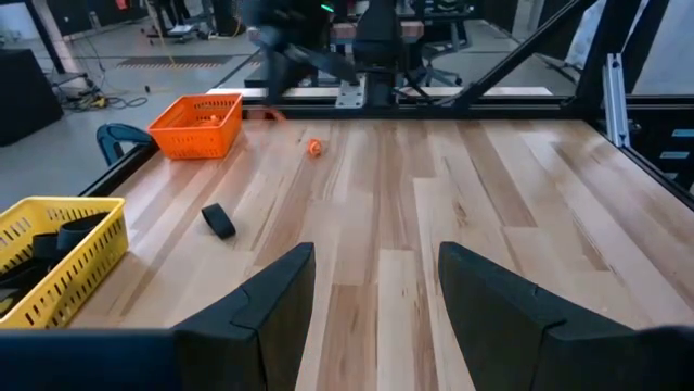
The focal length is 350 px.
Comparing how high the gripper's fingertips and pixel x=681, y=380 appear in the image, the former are higher.
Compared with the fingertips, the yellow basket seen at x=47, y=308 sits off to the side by 25.1 centimetres to the left.
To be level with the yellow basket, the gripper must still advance 13.3 centimetres.
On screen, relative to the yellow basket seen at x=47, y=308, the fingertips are higher.
